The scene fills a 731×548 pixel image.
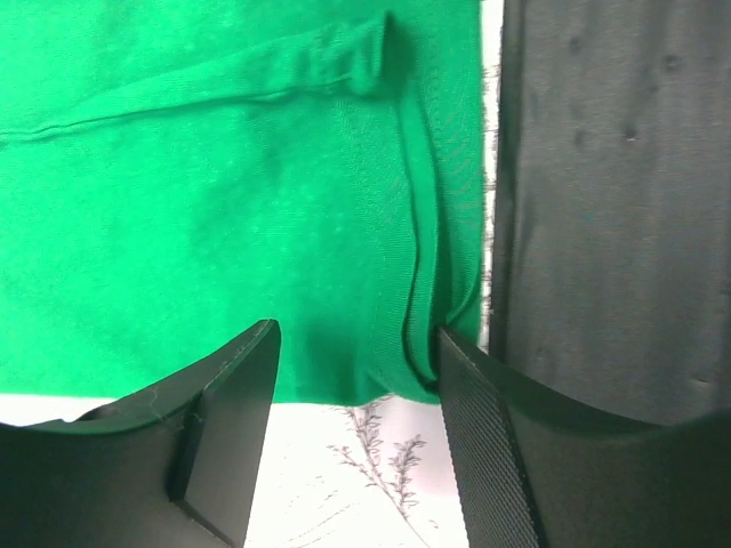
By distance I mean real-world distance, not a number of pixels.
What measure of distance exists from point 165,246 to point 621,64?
0.168 metres

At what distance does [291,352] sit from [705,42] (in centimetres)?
16.0

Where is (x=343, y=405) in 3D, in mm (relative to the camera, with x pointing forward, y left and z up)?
(170, 5, -48)

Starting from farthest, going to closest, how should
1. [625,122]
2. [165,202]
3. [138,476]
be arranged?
[165,202] > [625,122] > [138,476]

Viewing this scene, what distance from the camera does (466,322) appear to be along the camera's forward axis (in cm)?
15.2

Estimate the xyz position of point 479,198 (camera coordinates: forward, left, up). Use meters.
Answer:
(0.145, -0.040, 0.026)

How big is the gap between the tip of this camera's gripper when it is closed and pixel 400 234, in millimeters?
36

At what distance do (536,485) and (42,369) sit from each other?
0.219m

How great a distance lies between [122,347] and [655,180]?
20.4 cm

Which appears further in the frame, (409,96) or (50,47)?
(50,47)

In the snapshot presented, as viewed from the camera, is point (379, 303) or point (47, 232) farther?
point (47, 232)

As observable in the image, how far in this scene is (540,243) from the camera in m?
0.143

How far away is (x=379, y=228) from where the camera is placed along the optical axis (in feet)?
0.499

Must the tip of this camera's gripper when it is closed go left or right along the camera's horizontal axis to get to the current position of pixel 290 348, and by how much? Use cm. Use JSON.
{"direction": "left", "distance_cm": 2.3}

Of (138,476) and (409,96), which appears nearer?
(138,476)

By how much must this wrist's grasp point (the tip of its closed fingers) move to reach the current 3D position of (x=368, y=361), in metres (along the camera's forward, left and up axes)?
(0.011, -0.006, -0.012)

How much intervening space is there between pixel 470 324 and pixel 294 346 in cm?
6.5

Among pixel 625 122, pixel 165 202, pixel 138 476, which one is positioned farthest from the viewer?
pixel 165 202

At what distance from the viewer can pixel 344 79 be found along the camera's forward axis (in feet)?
0.466

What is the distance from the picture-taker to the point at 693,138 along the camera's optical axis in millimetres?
128

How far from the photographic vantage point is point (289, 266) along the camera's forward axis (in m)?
0.164

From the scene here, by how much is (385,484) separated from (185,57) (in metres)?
0.177

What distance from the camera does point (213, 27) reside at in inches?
6.28

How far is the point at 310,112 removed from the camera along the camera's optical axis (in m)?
0.152

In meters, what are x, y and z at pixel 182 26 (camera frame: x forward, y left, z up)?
(0.162, 0.064, 0.092)

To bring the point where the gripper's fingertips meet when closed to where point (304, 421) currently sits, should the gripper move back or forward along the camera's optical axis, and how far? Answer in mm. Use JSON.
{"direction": "forward", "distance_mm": 27}

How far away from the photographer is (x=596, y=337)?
0.469 ft
